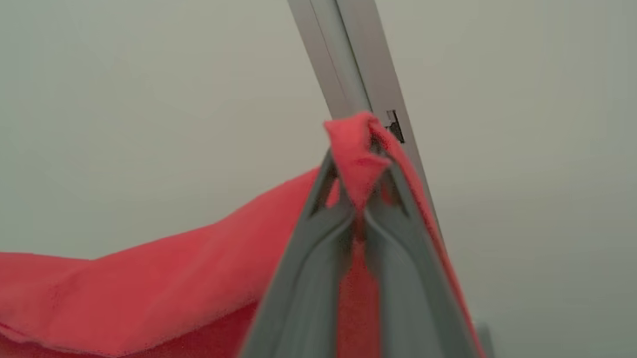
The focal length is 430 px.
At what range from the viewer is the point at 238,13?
1.157 ft

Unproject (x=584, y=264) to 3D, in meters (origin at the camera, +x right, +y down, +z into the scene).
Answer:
(0.255, 0.083, 0.391)

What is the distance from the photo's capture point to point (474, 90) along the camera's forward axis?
333 mm

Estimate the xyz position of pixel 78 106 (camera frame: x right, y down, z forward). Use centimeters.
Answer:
(-24.2, -7.5, 44.8)

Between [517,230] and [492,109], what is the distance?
4.99 inches

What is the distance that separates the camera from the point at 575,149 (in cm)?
33.6

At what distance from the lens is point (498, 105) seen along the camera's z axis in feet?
1.098

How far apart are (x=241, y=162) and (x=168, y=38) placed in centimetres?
13.3

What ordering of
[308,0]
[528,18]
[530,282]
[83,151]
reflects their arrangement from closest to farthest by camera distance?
[528,18]
[308,0]
[530,282]
[83,151]

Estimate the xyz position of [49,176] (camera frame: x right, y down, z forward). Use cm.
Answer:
(-30.3, -0.4, 51.1)

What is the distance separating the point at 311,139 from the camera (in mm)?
398

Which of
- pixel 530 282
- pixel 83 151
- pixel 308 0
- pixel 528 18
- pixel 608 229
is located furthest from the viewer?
pixel 83 151

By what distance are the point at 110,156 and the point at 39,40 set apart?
0.131m

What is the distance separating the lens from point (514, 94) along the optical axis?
0.326 meters

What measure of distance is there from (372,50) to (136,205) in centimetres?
32.1

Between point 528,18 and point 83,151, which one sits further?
point 83,151

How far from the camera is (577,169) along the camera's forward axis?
344mm

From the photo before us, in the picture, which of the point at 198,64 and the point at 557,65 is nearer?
the point at 557,65

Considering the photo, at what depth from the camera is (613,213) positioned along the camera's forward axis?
0.356 m

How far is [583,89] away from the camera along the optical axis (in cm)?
30.9

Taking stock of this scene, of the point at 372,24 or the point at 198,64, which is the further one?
the point at 198,64

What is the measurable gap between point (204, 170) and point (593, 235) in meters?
0.381

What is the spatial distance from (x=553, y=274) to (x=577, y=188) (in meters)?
0.100
